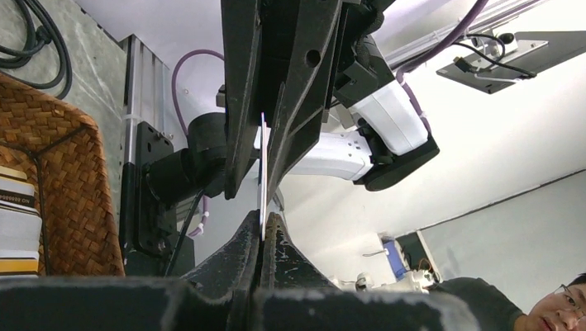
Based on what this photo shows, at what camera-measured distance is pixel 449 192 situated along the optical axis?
2.087 m

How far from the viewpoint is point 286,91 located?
0.188m

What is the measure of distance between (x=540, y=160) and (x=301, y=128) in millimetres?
2244

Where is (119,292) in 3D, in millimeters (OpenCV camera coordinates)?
(-16, 12, 33)

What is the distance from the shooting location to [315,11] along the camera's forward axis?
0.182m

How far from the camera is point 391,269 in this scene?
7.867 feet

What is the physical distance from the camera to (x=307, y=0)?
0.594 ft

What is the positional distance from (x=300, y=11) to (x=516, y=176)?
2.338m

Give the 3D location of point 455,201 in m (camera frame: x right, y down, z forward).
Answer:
(1.022, 0.229, 2.259)

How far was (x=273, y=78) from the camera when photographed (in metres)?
0.206

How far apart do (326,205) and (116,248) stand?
5.234ft

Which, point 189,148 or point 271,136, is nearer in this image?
point 271,136

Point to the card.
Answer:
(262, 166)

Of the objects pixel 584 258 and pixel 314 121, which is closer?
pixel 314 121

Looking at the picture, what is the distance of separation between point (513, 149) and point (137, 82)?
1.817m

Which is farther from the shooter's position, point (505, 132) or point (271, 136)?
point (505, 132)

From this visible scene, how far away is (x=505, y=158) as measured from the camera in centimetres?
187.2

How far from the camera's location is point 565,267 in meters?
2.234
